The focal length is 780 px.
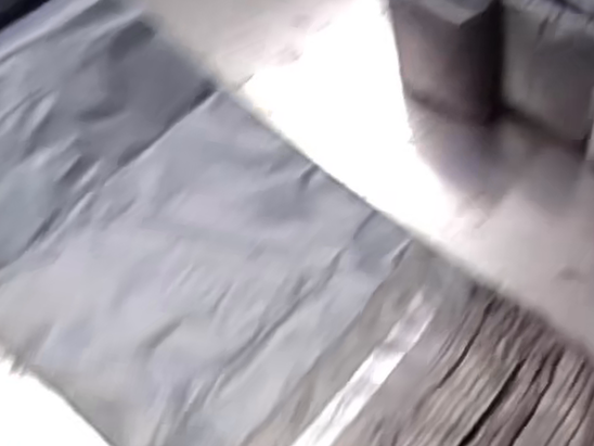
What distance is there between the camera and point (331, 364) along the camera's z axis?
531 mm

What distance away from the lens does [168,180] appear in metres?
0.615

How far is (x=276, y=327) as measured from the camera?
21.79 inches

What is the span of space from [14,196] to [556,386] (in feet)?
1.332

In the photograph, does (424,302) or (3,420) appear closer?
(424,302)

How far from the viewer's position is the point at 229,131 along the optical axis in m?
0.630

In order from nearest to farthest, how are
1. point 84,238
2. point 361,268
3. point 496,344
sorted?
point 496,344 → point 361,268 → point 84,238

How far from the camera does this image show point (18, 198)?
2.015 feet

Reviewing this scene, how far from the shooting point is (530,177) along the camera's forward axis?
23.68 inches

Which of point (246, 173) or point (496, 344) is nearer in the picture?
point (496, 344)

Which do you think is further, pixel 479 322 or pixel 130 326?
pixel 130 326

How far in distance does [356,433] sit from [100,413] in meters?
0.163

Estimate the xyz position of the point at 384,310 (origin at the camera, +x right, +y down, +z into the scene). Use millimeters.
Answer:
(59, 58, 532)

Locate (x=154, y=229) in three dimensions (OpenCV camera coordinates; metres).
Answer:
(-0.101, 0.003, 0.601)

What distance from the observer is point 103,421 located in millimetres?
540

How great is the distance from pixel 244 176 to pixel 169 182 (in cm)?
5.6

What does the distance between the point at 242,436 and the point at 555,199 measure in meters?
0.287

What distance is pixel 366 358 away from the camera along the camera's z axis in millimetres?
524

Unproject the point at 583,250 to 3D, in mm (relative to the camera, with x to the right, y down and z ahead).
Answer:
(220, 22, 583)

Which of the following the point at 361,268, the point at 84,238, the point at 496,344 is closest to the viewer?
the point at 496,344

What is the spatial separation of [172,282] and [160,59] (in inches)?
7.64

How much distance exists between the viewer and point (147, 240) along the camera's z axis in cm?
59.8

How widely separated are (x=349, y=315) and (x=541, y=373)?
0.133 m
